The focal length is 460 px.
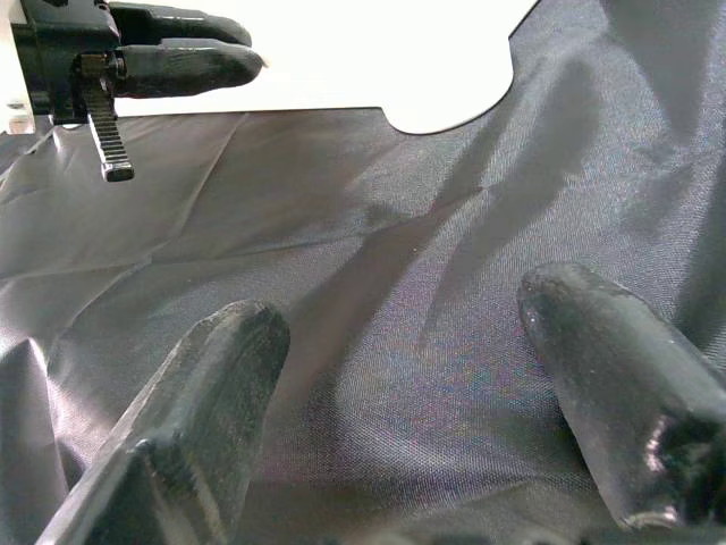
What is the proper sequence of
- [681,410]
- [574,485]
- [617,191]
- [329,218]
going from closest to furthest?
[681,410] → [574,485] → [617,191] → [329,218]

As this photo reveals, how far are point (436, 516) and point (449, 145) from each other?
0.426ft

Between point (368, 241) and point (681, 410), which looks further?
point (368, 241)

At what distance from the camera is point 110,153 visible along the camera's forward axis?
183 mm

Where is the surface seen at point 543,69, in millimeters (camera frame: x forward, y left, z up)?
(168, -66, 72)

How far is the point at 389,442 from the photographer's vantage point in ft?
0.346

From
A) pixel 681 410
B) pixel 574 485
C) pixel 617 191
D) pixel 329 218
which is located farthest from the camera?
pixel 329 218

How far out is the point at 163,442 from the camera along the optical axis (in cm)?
5.8

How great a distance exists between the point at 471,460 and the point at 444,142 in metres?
0.123

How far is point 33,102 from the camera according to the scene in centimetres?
18.1

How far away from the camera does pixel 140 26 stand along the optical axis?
21.5cm

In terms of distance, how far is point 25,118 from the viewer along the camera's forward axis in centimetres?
18.5

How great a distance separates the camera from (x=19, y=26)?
167mm

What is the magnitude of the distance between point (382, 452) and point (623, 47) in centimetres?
15.6

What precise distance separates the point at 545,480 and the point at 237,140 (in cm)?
21.1

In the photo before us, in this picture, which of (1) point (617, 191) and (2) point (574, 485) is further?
(1) point (617, 191)

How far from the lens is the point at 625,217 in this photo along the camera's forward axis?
0.406 feet

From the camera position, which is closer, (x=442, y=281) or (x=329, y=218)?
(x=442, y=281)

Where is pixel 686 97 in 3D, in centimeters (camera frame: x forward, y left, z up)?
(13.8, -9.8, 5.1)

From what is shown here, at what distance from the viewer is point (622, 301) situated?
0.075 metres

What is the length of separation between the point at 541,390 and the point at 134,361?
0.155 m

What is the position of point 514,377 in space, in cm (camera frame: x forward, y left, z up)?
(10.4, -3.4, -2.5)

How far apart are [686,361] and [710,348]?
1.71 inches
